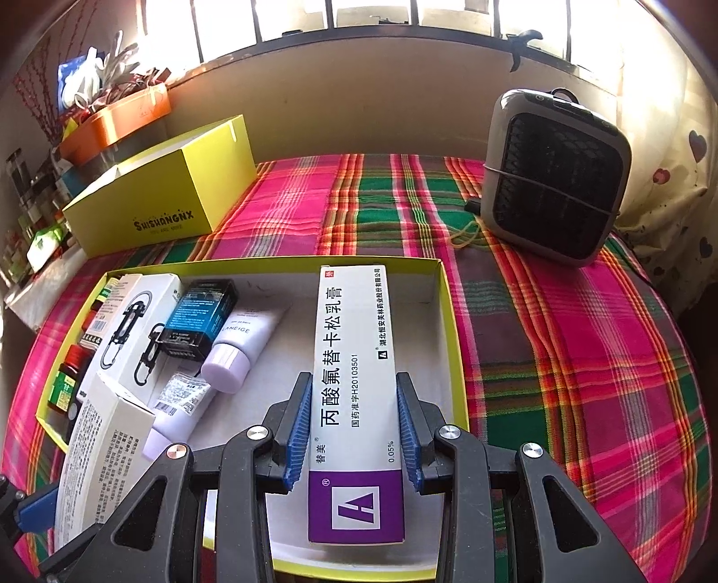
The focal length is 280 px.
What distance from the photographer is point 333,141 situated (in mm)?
433

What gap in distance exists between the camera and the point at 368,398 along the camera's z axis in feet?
0.347

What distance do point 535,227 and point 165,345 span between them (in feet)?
0.893

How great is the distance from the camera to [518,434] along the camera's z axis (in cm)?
11.3

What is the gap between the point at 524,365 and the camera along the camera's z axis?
13.7 cm

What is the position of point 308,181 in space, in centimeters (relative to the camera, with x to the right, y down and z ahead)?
(-5.8, -15.3, 30.5)

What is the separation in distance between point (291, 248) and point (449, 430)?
183 millimetres

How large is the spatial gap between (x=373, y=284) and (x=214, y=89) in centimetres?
55.6

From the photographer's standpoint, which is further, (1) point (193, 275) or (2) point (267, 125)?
(2) point (267, 125)

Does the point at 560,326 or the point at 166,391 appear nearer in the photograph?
the point at 166,391

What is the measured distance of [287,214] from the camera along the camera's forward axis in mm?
254

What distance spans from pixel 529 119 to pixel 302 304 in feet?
0.667

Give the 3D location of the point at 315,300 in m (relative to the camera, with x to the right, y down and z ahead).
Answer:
(-0.026, -0.005, 0.172)

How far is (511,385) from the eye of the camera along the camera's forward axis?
0.429 feet

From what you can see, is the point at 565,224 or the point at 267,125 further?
the point at 267,125

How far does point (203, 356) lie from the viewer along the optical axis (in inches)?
5.54

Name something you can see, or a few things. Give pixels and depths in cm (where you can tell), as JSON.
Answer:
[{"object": "lilac tube", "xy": [242, 345], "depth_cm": 13.1}, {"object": "yellow tray", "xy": [453, 341], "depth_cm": 11.6}, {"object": "white-and-purple ointment box", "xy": [355, 381], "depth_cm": 11.1}, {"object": "grey heater", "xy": [552, 180], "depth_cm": 14.7}, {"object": "black-and-blue box", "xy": [200, 319], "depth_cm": 14.7}, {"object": "orange bin", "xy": [121, 117]}]

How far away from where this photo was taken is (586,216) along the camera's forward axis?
0.145m
